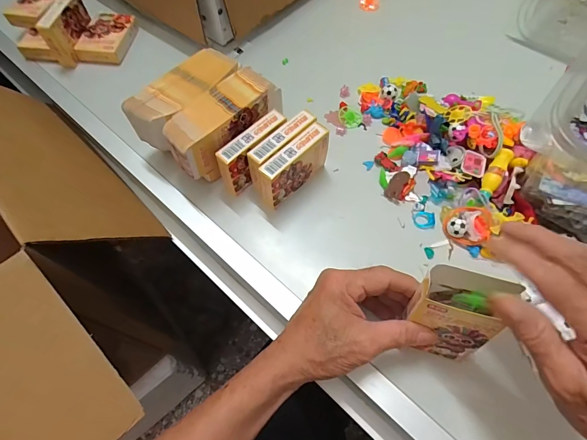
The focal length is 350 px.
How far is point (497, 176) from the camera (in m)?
0.390
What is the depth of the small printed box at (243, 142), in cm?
40.4
